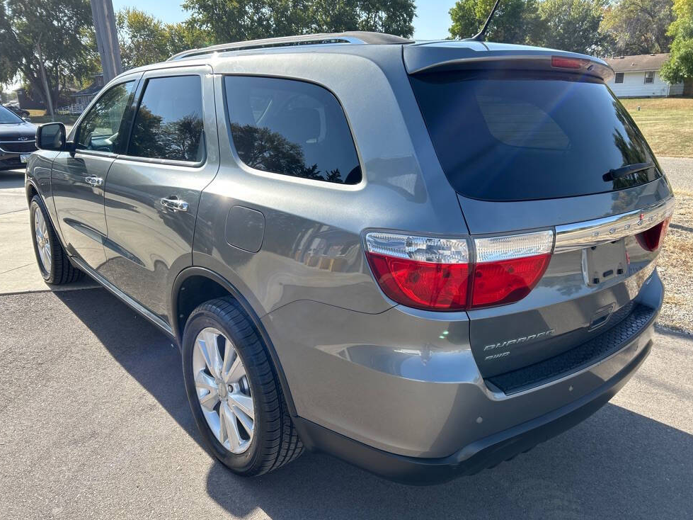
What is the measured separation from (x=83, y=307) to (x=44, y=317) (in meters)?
0.30

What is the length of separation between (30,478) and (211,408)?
0.88 metres

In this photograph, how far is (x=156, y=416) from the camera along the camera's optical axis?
3008 mm

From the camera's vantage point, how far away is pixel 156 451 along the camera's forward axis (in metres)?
2.70

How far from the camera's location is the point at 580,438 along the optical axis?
9.30 feet

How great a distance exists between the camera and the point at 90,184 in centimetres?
352

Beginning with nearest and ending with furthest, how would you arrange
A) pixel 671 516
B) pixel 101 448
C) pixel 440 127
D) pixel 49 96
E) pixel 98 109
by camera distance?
pixel 440 127, pixel 671 516, pixel 101 448, pixel 98 109, pixel 49 96

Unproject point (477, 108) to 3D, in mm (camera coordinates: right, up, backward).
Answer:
(457, 530, -1881)

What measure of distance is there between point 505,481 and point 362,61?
1963 millimetres

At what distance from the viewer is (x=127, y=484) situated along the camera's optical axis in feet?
8.10

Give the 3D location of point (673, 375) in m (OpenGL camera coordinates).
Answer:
(2.04, -0.72, -3.38)

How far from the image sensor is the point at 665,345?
12.4 feet

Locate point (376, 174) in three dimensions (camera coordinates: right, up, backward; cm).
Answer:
(10, 28, -180)

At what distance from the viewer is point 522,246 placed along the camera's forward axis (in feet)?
5.61

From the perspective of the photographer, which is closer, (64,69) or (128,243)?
(128,243)

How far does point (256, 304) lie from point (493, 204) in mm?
998

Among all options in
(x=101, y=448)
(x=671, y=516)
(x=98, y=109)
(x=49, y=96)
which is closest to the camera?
(x=671, y=516)

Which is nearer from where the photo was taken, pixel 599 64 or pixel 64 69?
pixel 599 64

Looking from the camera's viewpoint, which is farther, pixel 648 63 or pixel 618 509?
pixel 648 63

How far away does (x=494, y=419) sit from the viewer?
5.87 feet

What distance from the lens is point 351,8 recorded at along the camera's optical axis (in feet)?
151

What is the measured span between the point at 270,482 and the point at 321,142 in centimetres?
158

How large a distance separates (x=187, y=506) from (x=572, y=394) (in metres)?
1.68
